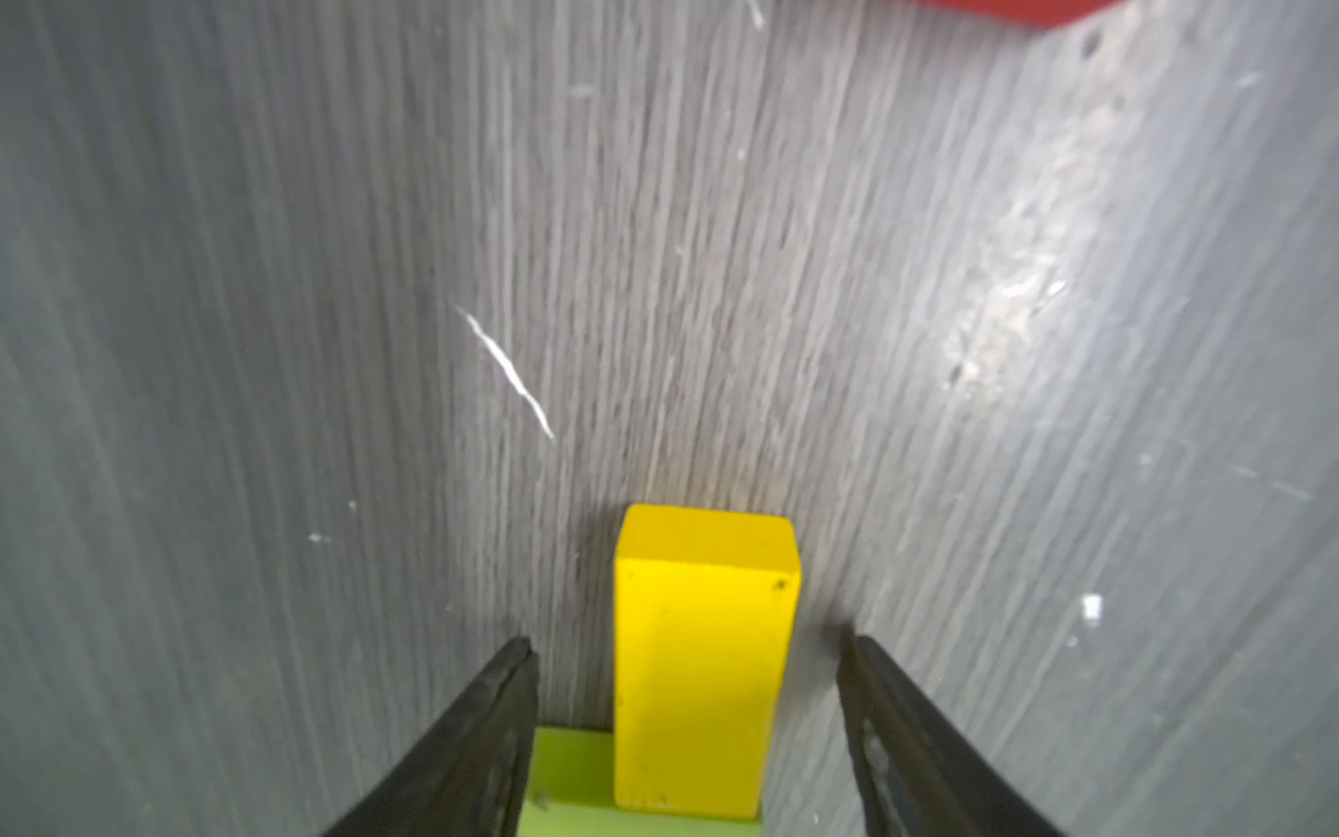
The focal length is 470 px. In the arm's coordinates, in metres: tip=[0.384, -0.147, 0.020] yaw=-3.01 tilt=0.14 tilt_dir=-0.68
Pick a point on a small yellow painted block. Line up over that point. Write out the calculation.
Small yellow painted block: pixel (704, 672)
Spot straight below the gripper: (683, 666)
Gap right in the picture: about 0.005 m
Gap up in the picture: about 0.012 m
Picture right, in the arm's axes = (cos(yaw), sin(yaw)) = (cos(-3.01), sin(-3.01)) = (-0.991, -0.131)
Picture up, in the arm's axes = (-sin(yaw), cos(yaw)) = (0.131, -0.991)
Move = gap right * picture right + gap up * picture up = 0.005 * (-0.991, -0.131) + 0.012 * (0.131, -0.991) = (-0.003, -0.013) m
Goal = tip + move = (0.384, -0.147) + (-0.003, -0.013) = (0.381, -0.160) m
Length of the move = sqrt((-0.003)^2 + (-0.013)^2) = 0.013 m
Lined up to begin with (within 0.02 m)? 0.013 < 0.02, so yes
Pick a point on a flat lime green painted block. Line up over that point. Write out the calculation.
Flat lime green painted block: pixel (572, 775)
Spot straight below the gripper: (683, 666)
Gap right in the picture: about -0.024 m
Gap up in the picture: about -0.026 m
Picture right, in the arm's axes = (cos(yaw), sin(yaw)) = (cos(-3.01), sin(-3.01)) = (-0.991, -0.131)
Picture up, in the arm's axes = (-sin(yaw), cos(yaw)) = (0.131, -0.991)
Move = gap right * picture right + gap up * picture up = -0.024 * (-0.991, -0.131) + (-0.026) * (0.131, -0.991) = (0.020, 0.029) m
Goal = tip + move = (0.384, -0.147) + (0.020, 0.029) = (0.404, -0.118) m
Length of the move = sqrt(0.020^2 + 0.029^2) = 0.035 m
Lined up to begin with (within 0.02 m)? 0.035 >= 0.02, so no
